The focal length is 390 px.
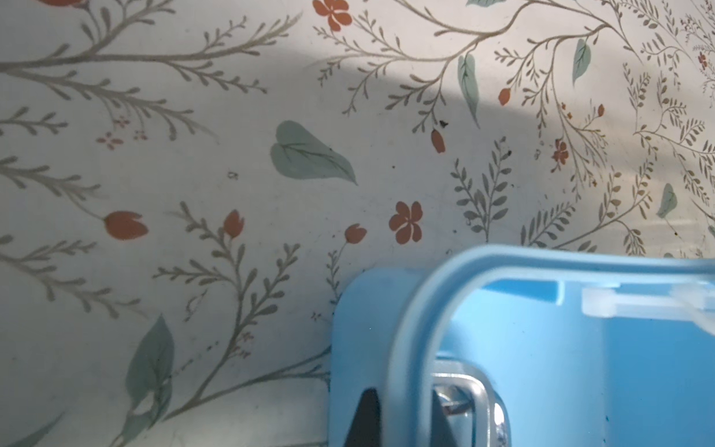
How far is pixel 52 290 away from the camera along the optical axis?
109mm

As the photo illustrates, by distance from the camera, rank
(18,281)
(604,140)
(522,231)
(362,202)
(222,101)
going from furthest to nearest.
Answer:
(604,140), (522,231), (362,202), (222,101), (18,281)

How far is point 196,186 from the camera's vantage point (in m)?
0.123

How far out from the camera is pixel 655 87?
0.829 feet

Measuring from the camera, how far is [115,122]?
0.115 meters

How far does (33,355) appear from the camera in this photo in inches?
4.22

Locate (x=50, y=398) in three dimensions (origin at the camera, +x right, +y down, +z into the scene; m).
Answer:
(-0.075, 0.040, 0.108)

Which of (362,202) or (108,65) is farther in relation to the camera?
(362,202)

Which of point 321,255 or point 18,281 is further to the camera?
point 321,255

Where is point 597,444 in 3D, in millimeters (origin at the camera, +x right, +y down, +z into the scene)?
(113, 96, 179)

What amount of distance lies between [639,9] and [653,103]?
0.065m

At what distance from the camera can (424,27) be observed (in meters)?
0.164

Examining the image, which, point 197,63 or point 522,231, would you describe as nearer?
point 197,63

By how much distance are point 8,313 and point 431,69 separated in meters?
0.154

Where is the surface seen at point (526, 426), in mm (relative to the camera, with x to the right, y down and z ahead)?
(72, 80, 165)

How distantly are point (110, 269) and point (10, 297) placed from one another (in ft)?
0.066

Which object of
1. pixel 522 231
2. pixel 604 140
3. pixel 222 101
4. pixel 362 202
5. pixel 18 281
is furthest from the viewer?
pixel 604 140

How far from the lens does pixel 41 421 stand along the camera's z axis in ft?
0.353

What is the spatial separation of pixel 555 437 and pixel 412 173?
0.125 m

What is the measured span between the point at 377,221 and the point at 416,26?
8.2cm

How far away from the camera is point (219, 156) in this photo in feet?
0.415

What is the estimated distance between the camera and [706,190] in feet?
0.917

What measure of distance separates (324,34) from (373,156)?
0.046 m
